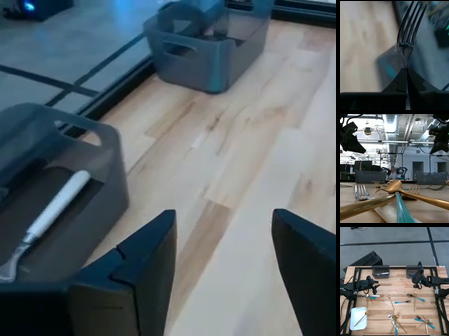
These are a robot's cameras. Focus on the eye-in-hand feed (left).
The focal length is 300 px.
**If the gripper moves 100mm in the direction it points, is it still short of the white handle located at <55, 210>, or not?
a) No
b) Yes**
b)

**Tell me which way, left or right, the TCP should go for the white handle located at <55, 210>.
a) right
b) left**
b)

